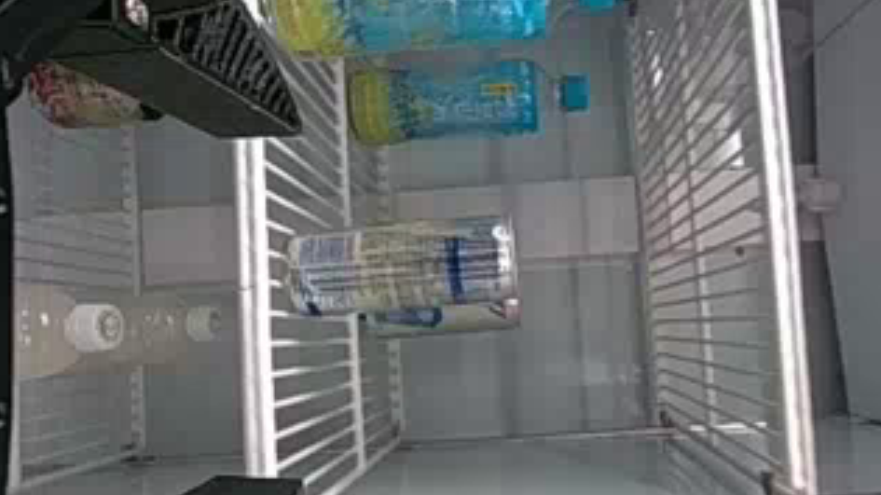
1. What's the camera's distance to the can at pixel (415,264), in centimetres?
~34.8 centimetres
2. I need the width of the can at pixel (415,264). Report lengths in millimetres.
~49 millimetres
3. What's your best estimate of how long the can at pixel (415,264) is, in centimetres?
~13.2 centimetres
